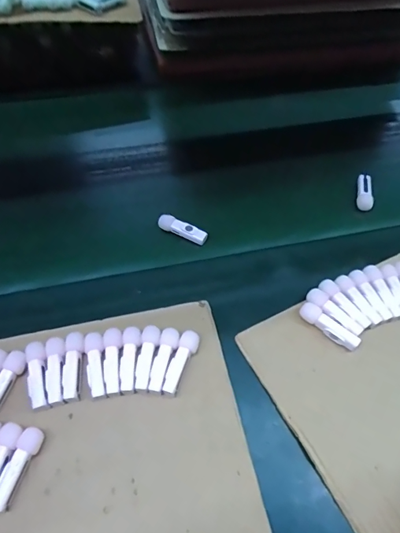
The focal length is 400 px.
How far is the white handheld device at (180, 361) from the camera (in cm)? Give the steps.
Edge pixels: (193, 331), (167, 393)
Actual size ≈ 6.7 cm
Apparent size = √((193 - 167)² + (393 - 331)²) = 67 px
Depth = focal length · actual size / apparent size = 400 · 6.7 / 67 = 40.0 cm
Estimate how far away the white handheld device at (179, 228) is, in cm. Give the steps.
Edge pixels: (158, 219), (206, 239)
Actual size ≈ 6.5 cm
Apparent size = √((206 - 158)² + (239 - 219)²) = 52 px
Depth = focal length · actual size / apparent size = 400 · 6.5 / 52 = 50.0 cm
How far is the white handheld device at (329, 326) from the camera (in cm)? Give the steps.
Edge pixels: (301, 306), (357, 347)
Actual size ≈ 7.2 cm
Apparent size = √((357 - 301)² + (347 - 306)²) = 69 px
Depth = focal length · actual size / apparent size = 400 · 7.2 / 69 = 41.7 cm
